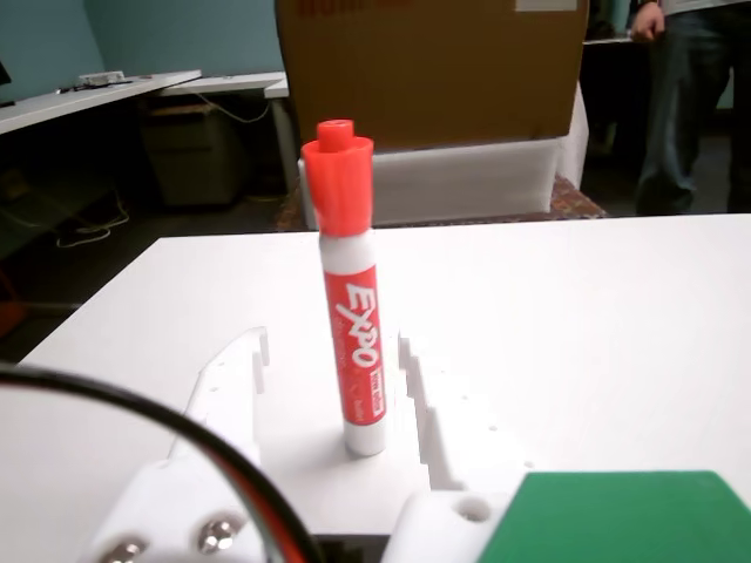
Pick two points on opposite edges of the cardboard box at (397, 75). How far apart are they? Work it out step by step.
Real size: about 39.1 cm
Edges: (288, 75), (577, 75)
Size in pixels = 577 - 288 = 289 px
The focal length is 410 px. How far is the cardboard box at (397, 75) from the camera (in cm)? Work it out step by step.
Depth = focal length * real size / size in pixels = 410 * 39.1 / 289 = 55.5 cm
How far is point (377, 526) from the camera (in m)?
0.13
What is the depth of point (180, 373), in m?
0.20
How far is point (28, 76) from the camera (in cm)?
201.3
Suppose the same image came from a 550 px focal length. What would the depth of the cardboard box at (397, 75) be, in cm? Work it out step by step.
Depth = focal length * real size / size in pixels = 550 * 39.1 / 289 = 74.4 cm
